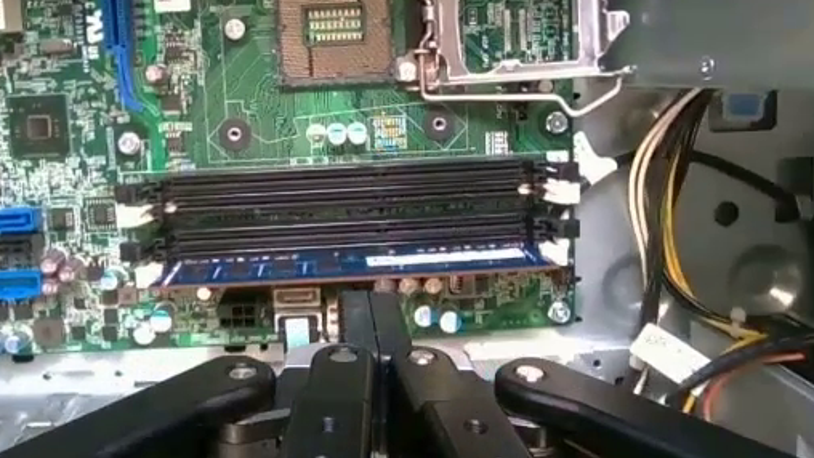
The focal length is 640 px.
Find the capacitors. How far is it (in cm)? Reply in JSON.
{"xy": [427, 317], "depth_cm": 23.0}
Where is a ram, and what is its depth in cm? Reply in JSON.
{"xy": [346, 263], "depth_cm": 21.8}
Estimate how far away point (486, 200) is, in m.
0.230
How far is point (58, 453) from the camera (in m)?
0.086
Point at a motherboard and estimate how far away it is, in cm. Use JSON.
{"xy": [228, 76], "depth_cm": 23.0}
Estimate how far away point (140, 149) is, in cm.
23.2
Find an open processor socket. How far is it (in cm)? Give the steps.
Position in the image: (330, 24)
Endpoints: (277, 27), (389, 23)
Span in pixels = sqrt((389 - 277)**2 + (27 - 23)**2) = 112 px
Physical span ~ 4.0 cm
Distance = focal length * physical span / span in pixels = 640 * 4.0 / 112 = 22.9 cm
